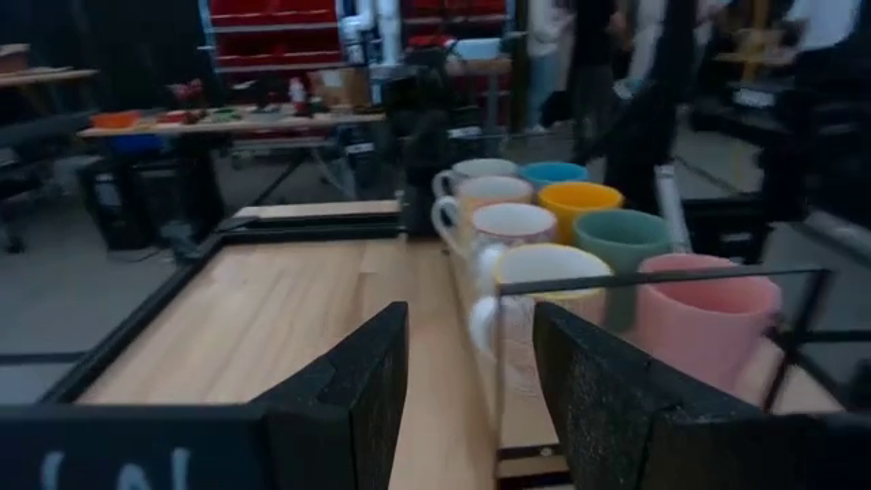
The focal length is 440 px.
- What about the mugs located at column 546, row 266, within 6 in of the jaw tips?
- no
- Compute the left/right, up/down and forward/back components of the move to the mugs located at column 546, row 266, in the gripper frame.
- 3.0 in right / 3.1 in down / 9.2 in forward
